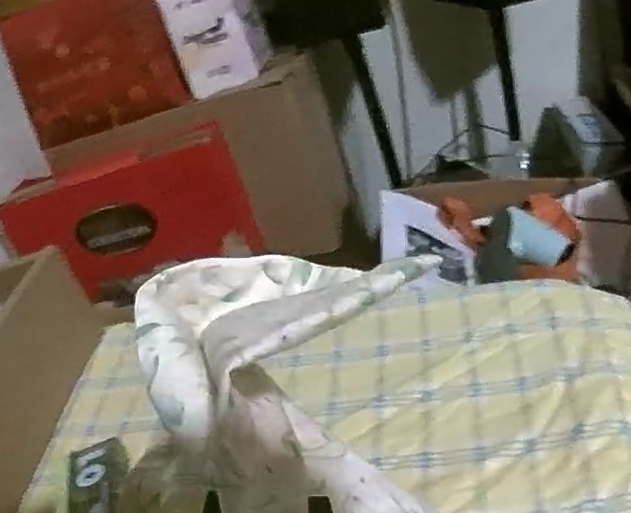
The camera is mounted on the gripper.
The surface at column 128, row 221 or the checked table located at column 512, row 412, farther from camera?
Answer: The surface at column 128, row 221.
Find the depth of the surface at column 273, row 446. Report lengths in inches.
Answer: 4.5 in.
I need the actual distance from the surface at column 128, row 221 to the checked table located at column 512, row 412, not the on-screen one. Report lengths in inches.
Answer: 21.7 in.
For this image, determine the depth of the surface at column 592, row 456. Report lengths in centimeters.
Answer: 26.3 cm.
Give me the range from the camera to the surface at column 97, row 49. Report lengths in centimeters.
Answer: 69.5 cm.
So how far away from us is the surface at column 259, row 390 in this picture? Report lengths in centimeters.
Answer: 12.6 cm.
